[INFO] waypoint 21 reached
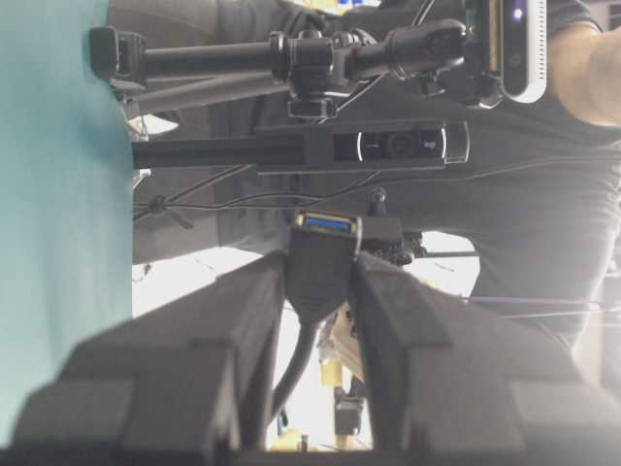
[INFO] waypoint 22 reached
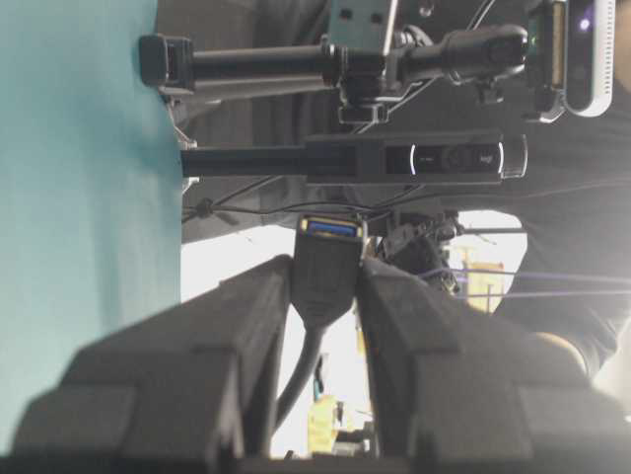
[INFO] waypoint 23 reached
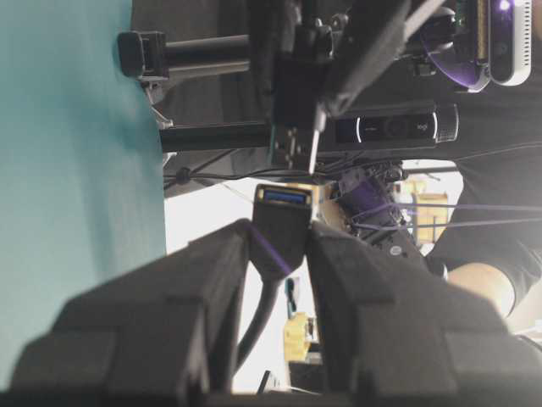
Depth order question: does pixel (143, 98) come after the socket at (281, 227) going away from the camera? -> Yep.
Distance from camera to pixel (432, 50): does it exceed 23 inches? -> Nope.
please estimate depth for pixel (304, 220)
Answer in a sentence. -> The range from the camera to pixel (304, 220) is 6 inches.
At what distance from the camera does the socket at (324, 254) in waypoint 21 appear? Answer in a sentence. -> The socket at (324, 254) in waypoint 21 sits 6 inches from the camera.
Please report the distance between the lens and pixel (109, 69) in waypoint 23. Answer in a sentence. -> Relative to the camera, pixel (109, 69) in waypoint 23 sits at a depth of 17 inches.
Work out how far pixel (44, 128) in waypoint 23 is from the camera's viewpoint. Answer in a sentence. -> The image puts pixel (44, 128) in waypoint 23 at a depth of 13 inches.
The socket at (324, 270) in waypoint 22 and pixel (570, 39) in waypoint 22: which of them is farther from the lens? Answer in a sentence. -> From the camera's viewpoint, the farther of the socket at (324, 270) in waypoint 22 and pixel (570, 39) in waypoint 22 is pixel (570, 39) in waypoint 22.
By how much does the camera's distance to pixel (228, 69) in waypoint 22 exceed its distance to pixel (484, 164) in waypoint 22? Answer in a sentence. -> Taking pixel (484, 164) in waypoint 22 as the reference, pixel (228, 69) in waypoint 22 is farther away by 3 inches.
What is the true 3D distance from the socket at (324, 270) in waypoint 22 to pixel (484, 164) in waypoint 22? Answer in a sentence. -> The socket at (324, 270) in waypoint 22 and pixel (484, 164) in waypoint 22 are 12 inches apart.
